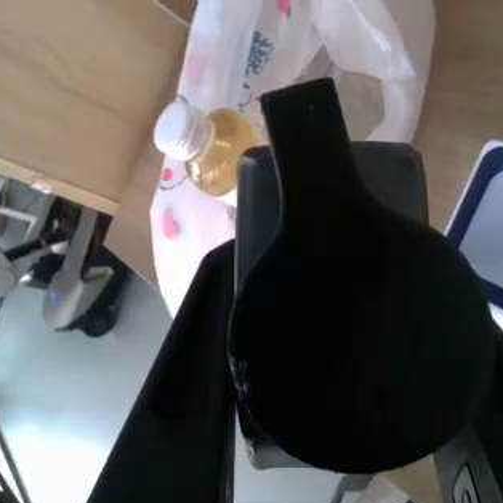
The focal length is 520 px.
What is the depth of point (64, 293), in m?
1.83
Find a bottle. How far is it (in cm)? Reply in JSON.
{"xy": [205, 138], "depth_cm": 37.2}
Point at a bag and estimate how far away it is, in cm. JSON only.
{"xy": [266, 45], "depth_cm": 45.8}
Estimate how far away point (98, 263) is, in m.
1.85
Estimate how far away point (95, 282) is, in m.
1.84
